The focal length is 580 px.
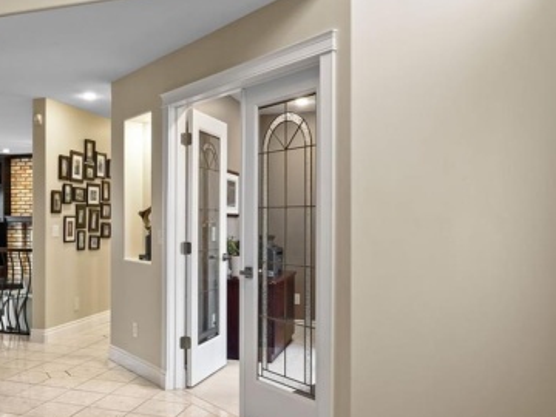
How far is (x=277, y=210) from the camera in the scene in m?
3.50

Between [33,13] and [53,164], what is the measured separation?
2.82 m

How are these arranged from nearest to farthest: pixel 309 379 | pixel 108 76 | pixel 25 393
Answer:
pixel 309 379 → pixel 25 393 → pixel 108 76

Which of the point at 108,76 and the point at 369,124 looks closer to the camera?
the point at 369,124

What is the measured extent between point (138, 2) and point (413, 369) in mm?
2363

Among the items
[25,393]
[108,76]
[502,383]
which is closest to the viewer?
[502,383]

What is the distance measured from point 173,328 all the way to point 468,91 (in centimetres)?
260

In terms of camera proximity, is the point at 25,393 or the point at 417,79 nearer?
the point at 417,79

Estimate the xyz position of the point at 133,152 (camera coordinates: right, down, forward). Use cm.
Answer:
(-136, -53, 523)

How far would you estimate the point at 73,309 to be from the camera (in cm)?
616

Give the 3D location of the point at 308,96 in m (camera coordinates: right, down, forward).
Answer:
(0.13, -0.61, 3.29)

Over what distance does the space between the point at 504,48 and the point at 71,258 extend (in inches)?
191

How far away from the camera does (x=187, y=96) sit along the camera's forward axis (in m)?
4.08

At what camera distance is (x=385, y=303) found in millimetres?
2822

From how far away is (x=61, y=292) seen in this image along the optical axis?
232 inches

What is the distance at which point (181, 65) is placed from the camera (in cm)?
414

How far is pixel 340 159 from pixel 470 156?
1.83ft

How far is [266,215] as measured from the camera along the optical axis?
3.56m

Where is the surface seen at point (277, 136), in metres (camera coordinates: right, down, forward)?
(-0.03, -0.42, 3.51)

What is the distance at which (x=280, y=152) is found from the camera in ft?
11.5

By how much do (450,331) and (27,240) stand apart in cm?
908

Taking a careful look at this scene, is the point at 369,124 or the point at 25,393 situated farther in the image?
the point at 25,393

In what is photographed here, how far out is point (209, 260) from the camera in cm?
452
